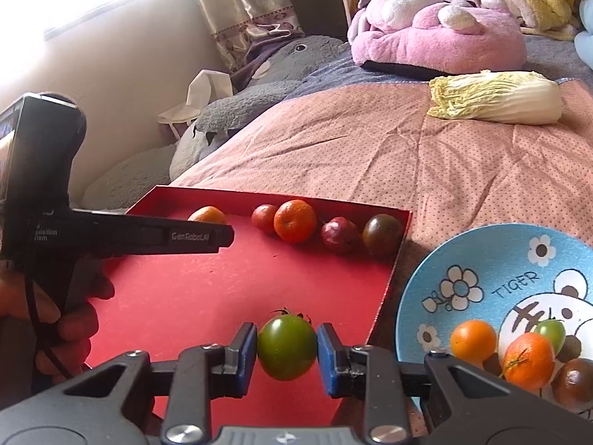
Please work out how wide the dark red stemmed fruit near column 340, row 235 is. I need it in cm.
My estimate is 3.2 cm.
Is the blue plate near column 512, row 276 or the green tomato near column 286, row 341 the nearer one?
The closer one is the green tomato.
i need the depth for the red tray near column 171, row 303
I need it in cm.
The depth is 32.0 cm.
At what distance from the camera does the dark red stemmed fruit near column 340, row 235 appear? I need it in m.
I'd estimate 0.299 m.
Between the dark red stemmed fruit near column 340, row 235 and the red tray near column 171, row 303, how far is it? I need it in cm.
Estimated: 17.4 cm.
